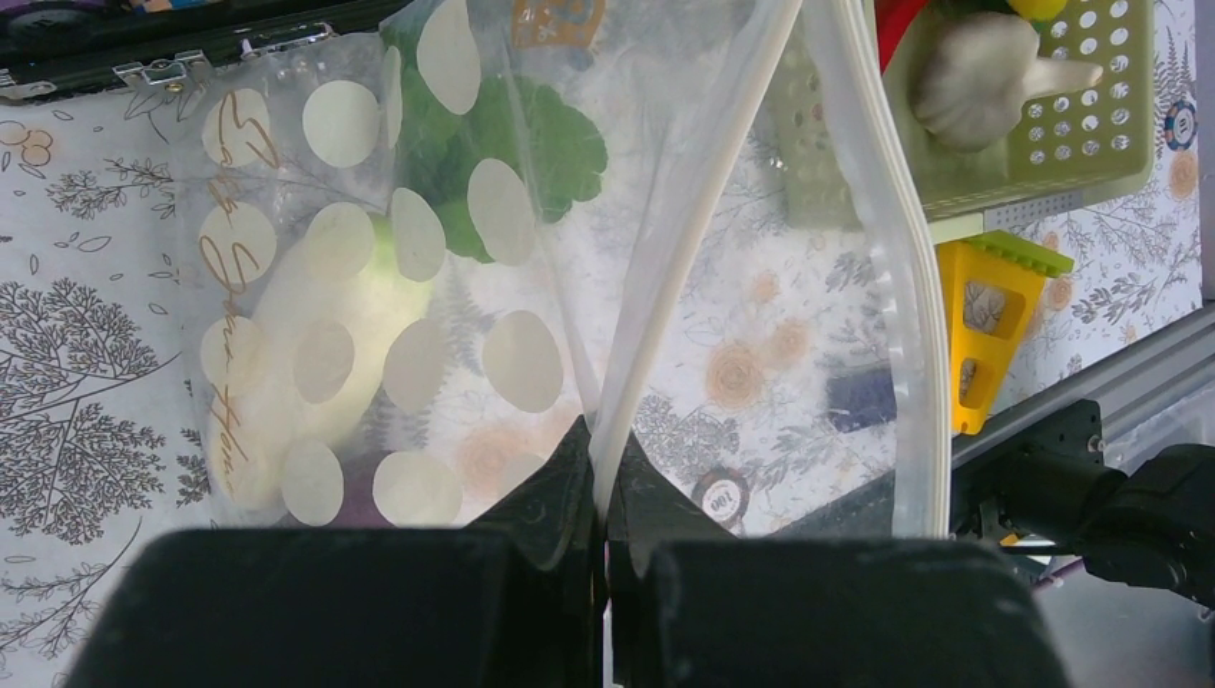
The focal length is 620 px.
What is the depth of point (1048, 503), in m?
0.42
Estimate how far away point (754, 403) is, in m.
0.37
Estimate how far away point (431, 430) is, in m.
0.29
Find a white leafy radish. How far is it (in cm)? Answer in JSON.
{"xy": [373, 301], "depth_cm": 26.6}
